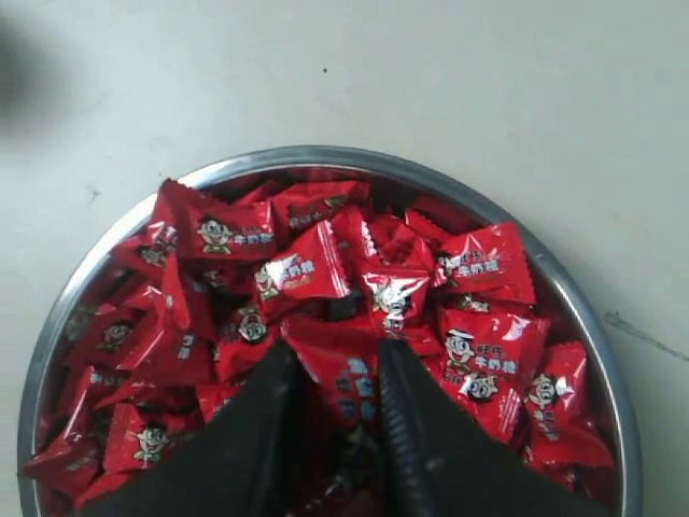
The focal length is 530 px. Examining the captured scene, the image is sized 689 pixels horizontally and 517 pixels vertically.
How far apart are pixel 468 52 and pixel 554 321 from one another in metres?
0.121

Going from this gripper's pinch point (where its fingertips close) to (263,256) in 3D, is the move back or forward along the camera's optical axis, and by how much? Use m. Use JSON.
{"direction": "forward", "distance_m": 0.083}

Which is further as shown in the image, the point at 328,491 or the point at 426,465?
the point at 328,491

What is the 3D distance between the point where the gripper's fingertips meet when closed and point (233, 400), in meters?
0.037

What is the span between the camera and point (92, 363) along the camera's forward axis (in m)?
0.217

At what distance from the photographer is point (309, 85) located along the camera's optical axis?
0.243 m

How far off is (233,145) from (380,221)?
0.087m

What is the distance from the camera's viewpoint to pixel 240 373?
21.6 centimetres

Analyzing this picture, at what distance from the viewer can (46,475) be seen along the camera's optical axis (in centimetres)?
20.6

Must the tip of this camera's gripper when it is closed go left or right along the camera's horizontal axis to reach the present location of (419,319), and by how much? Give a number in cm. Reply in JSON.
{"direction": "right", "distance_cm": 2.9}

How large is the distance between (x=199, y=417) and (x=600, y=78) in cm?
22.1

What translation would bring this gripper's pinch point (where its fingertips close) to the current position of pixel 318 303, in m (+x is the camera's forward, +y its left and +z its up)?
(0.093, 0.009, 0.005)

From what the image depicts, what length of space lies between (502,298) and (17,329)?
0.221m

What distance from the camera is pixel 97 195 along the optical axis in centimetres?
25.2

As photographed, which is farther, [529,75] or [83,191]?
[83,191]

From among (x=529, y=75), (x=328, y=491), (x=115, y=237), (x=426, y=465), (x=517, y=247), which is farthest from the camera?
(x=529, y=75)

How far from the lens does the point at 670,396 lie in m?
0.218

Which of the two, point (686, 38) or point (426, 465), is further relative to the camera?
point (686, 38)

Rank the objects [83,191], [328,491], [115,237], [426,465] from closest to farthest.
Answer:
1. [426,465]
2. [328,491]
3. [115,237]
4. [83,191]

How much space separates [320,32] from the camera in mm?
244

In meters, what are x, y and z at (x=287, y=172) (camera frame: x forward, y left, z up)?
(0.208, 0.022, 0.025)

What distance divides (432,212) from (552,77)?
83 millimetres

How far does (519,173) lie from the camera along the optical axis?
230 millimetres

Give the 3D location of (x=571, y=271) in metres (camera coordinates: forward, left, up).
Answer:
(0.226, -0.096, -0.015)

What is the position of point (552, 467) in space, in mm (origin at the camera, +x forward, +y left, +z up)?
(201, -79, -87)

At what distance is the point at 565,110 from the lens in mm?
229
